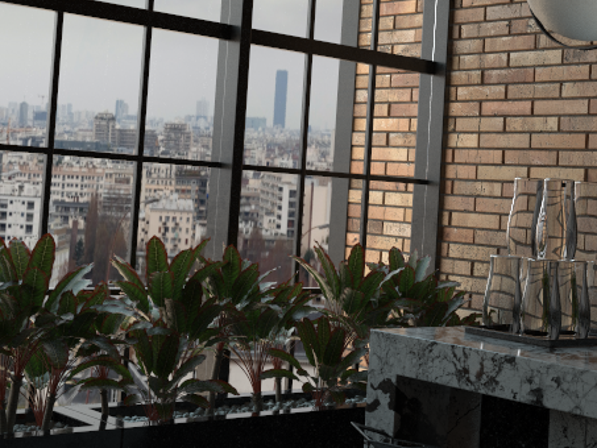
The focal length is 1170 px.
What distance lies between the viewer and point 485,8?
530cm

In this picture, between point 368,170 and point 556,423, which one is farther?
point 368,170

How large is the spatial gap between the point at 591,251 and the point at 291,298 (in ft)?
5.59

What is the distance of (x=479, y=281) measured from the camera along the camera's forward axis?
530 centimetres

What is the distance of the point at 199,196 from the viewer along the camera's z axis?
463 centimetres

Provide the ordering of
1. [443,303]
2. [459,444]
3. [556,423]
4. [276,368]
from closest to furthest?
[556,423] → [459,444] → [276,368] → [443,303]

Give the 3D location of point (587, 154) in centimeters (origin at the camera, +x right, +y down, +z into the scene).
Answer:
(119, -29, 488)

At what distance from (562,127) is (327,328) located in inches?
53.8

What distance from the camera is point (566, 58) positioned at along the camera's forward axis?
16.3ft

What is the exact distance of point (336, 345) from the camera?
4.43 meters

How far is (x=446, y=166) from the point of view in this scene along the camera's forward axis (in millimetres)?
5451

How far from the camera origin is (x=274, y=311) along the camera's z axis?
13.7 feet

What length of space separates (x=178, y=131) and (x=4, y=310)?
118 centimetres

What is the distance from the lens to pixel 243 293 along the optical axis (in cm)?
420

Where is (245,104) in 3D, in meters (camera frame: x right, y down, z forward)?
(-0.21, -0.48, 4.65)

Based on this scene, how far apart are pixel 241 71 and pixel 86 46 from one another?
68 centimetres

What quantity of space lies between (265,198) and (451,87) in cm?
115

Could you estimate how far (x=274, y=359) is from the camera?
4579mm

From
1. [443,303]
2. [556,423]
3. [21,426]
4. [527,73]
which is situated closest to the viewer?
[556,423]

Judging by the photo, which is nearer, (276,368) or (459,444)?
(459,444)

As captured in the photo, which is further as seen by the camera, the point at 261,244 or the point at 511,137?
the point at 511,137

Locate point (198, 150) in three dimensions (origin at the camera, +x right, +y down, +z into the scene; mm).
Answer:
(-397, -289, 4611)

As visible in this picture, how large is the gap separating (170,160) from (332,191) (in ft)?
2.90
